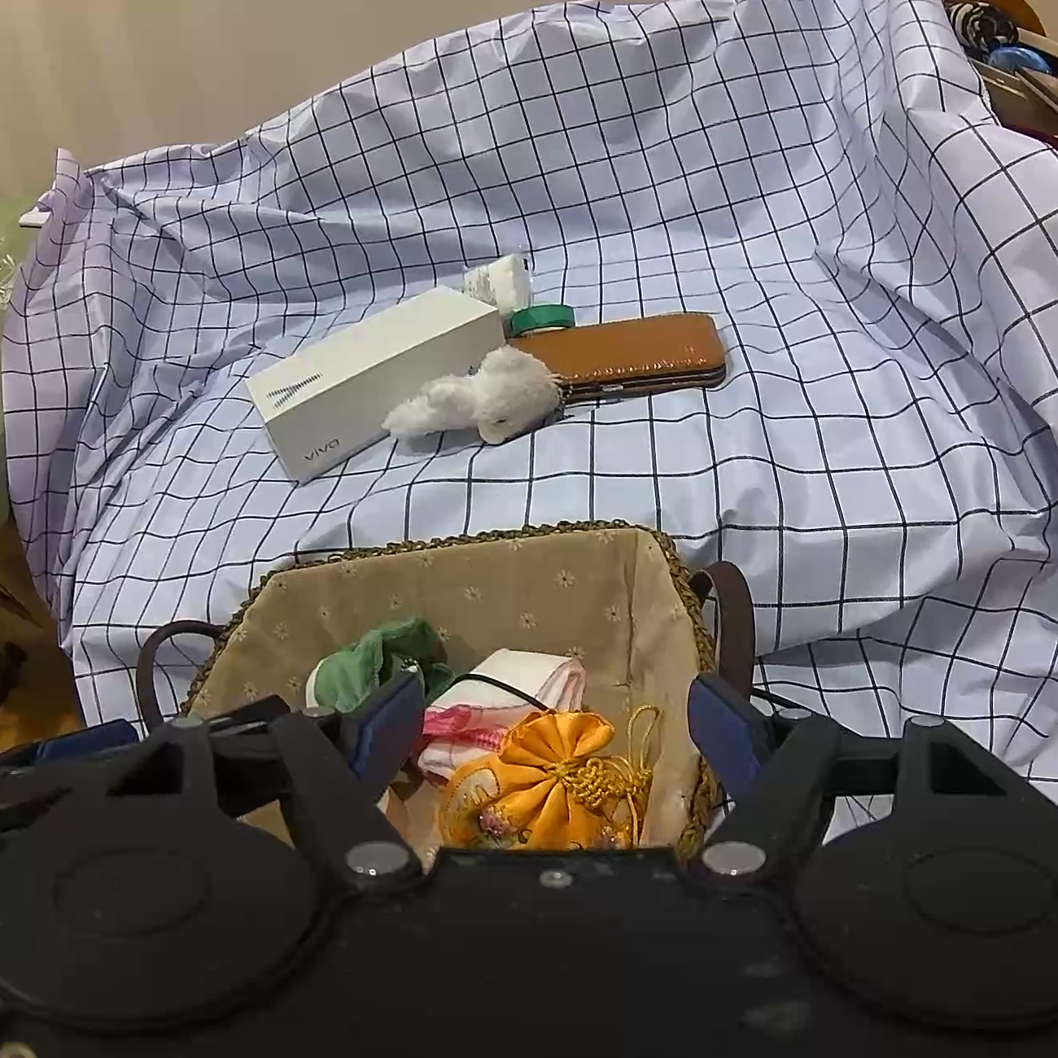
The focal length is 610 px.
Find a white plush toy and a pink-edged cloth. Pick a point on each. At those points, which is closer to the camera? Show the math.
White plush toy: at (513, 391), depth ≈ 35.0 cm
Pink-edged cloth: at (469, 721), depth ≈ 27.0 cm
Compare the depths: 27.0 < 35.0
Closer: pink-edged cloth
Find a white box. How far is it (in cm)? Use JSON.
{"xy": [324, 402], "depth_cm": 37.8}
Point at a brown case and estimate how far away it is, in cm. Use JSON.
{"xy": [654, 354], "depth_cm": 39.5}
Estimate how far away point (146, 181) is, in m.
0.520
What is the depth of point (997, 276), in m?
0.242
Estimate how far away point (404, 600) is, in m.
0.333
